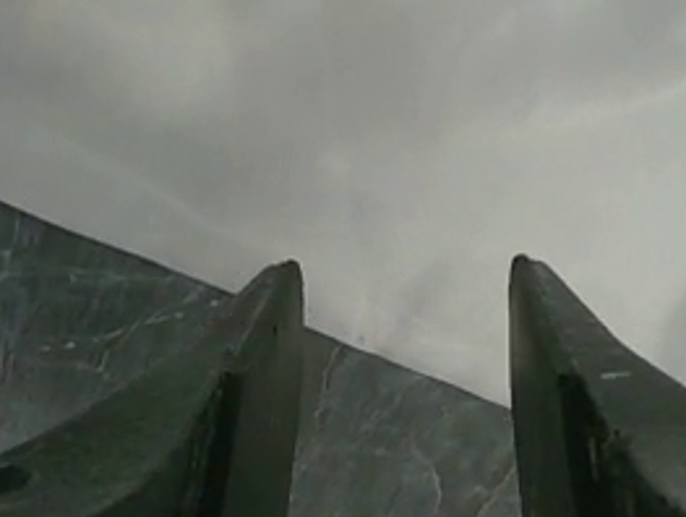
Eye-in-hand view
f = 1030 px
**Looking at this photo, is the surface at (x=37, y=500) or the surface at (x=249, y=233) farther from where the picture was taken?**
surface at (x=249, y=233)

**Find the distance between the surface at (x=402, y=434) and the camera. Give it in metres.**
0.216

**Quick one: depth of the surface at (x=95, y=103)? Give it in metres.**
0.173

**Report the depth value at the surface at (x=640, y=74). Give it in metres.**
0.191

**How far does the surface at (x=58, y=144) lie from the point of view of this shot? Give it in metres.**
0.175

